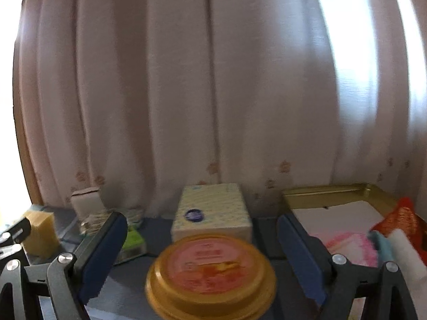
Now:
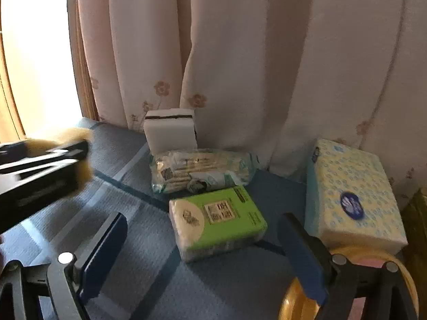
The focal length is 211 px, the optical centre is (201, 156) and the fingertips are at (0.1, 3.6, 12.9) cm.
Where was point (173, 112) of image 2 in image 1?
[87, 190]
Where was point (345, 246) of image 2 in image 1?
[188, 237]
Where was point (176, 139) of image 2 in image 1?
[91, 206]
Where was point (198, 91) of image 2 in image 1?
[99, 174]
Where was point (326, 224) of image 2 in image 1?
[173, 229]
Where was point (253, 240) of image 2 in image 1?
[140, 253]
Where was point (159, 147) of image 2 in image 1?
[82, 213]
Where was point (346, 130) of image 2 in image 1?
[201, 174]
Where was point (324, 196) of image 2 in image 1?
[174, 215]
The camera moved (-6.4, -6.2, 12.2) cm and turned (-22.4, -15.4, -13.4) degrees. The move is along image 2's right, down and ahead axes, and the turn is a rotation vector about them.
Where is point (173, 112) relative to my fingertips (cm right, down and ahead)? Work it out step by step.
In image 1: (87, 190)
Lens distortion: too large to triangulate
Depth by eye ≈ 21.9 cm
Right of the camera ≈ -3.0 cm
Down from the camera ≈ -4.7 cm
From the fingertips = (right, down, depth) − fingertips = (-3.0, -4.7, 21.9) − (0.1, 3.6, 12.9) = (-3.1, -8.3, 9.0) cm
Would closing now pinch that exact spot? no
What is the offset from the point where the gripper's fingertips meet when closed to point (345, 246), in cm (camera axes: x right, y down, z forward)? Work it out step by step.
In image 1: (188, 237)
Lens distortion: too large to triangulate
Depth by eye ≈ 11.6 cm
Right of the camera ≈ 10.4 cm
Down from the camera ≈ 6.4 cm
From the fingertips = (right, down, depth) − fingertips = (10.4, 6.4, 11.6) − (0.1, 3.6, 12.9) = (10.3, 2.8, -1.3) cm
Would closing now pinch that exact spot? no
